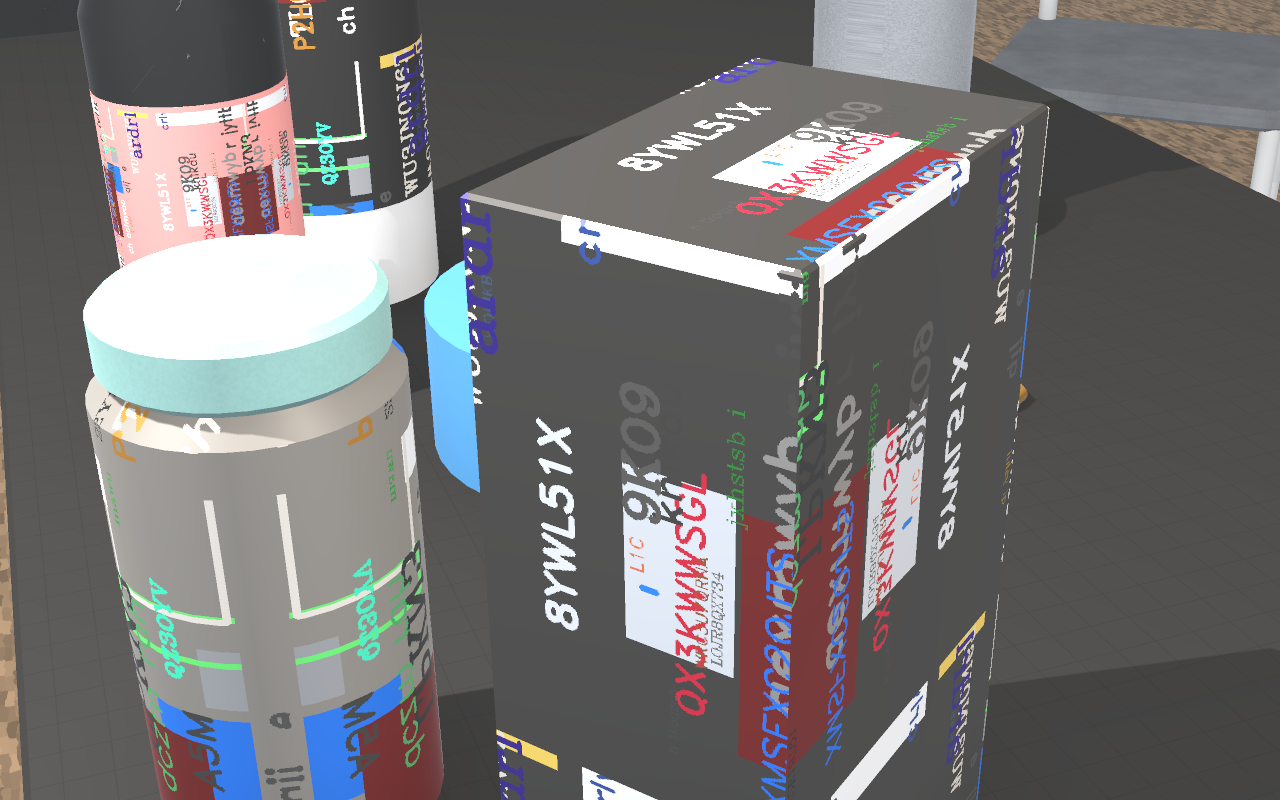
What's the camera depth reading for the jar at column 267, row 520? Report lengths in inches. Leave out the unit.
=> 12.3
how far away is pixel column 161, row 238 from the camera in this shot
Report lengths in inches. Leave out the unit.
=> 19.9
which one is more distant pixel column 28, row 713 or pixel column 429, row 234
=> pixel column 429, row 234
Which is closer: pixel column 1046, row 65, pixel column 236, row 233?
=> pixel column 236, row 233
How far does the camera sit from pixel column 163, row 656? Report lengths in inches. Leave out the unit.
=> 13.1
